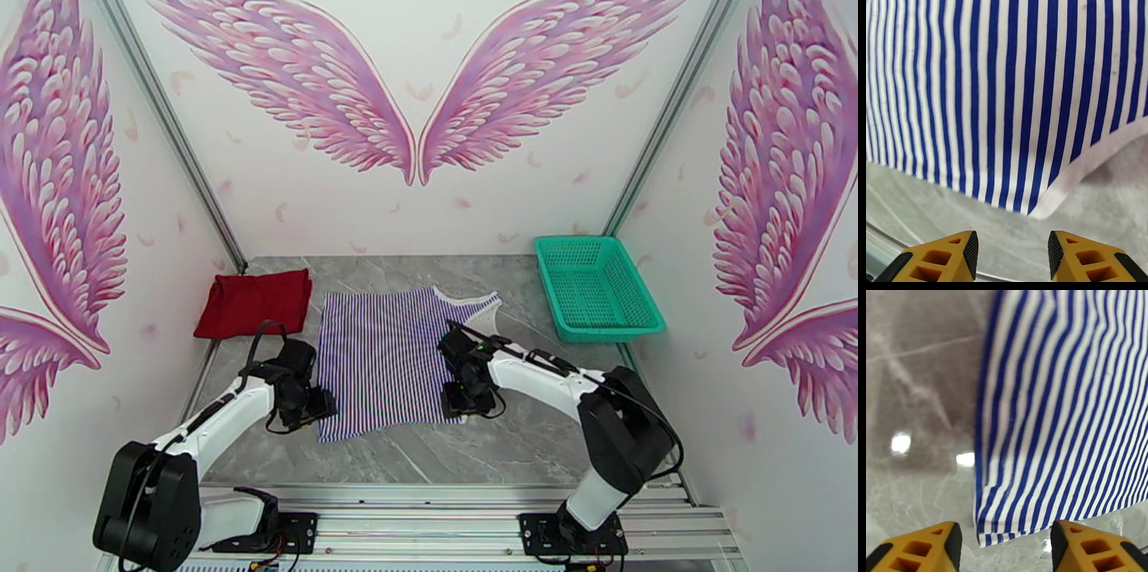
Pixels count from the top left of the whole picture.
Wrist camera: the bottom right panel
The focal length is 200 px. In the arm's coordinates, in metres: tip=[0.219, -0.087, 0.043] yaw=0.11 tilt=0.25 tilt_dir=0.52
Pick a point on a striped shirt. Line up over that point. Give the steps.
Striped shirt: pixel (1090, 398)
Spot straight below the gripper: (997, 484)
Gap right in the image ≈ 0.060 m
Gap up in the image ≈ 0.052 m
Image right, in the arm's axes = (cos(yaw), sin(yaw)) = (cos(0.11), sin(0.11)) = (0.994, 0.110)
Image up, in the arm's axes = (-sin(yaw), cos(yaw)) = (-0.110, 0.994)
Move = gap right × image right + gap up × image up = 0.060 × (0.994, 0.110) + 0.052 × (-0.110, 0.994) = (0.054, 0.058) m
New position = tip + move = (0.219, -0.087) + (0.054, 0.058) = (0.273, -0.029) m
Length of the move = √(0.054² + 0.058²) = 0.079 m
Already lined up (within 0.02 m)? 0.079 ≥ 0.02, so no
